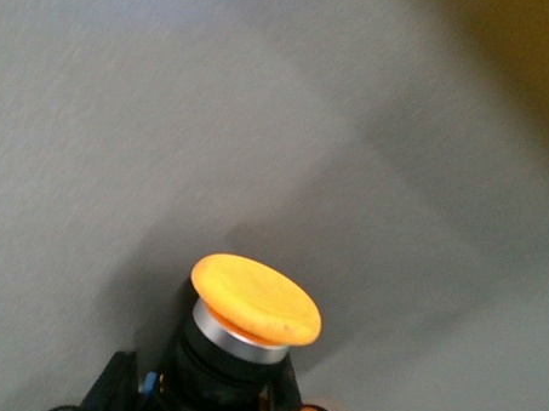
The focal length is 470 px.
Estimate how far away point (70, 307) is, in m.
0.152
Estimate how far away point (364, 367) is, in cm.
17.1
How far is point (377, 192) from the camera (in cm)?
15.3
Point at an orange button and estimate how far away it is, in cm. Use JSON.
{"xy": [257, 301], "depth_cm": 12.7}
